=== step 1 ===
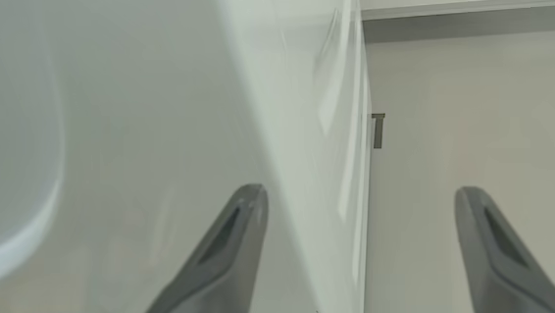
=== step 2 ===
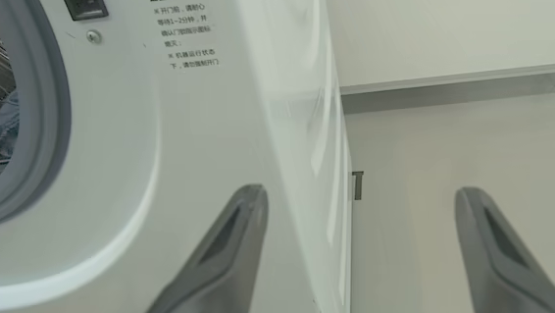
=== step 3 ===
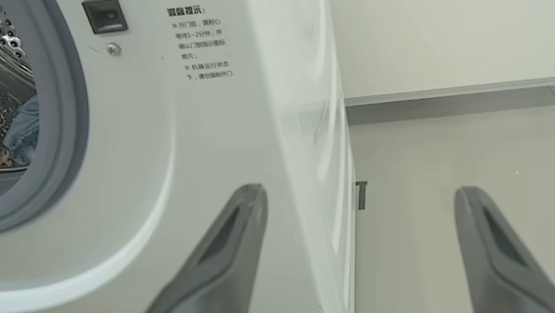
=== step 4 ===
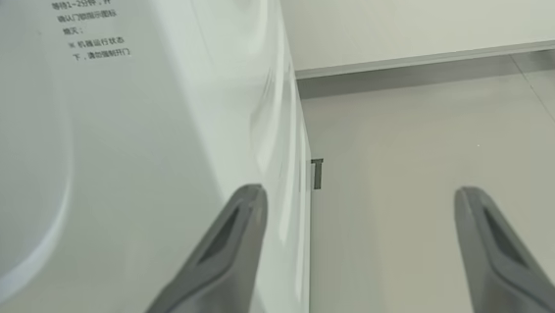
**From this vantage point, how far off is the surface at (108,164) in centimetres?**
30.3

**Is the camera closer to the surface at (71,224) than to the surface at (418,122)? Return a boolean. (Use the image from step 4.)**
True

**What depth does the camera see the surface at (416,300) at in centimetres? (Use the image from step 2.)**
63.5

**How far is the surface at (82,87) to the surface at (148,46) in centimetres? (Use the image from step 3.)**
6.8

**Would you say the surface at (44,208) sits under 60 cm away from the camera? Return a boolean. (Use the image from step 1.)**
True

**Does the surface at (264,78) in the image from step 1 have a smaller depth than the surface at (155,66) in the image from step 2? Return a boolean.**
True

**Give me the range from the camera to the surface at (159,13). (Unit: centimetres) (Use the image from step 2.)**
28.1

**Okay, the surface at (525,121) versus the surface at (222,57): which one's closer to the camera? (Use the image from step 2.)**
surface at (222,57)

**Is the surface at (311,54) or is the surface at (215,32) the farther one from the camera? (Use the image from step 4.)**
surface at (311,54)

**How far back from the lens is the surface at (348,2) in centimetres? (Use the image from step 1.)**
47.3

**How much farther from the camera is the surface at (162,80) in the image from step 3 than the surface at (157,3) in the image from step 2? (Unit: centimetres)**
4.6

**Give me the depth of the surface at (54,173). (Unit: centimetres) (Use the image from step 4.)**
32.2

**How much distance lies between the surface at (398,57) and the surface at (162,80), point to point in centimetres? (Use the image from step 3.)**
70.5

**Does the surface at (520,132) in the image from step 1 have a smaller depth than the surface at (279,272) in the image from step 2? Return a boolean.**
False

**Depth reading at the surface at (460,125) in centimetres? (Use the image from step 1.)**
69.4

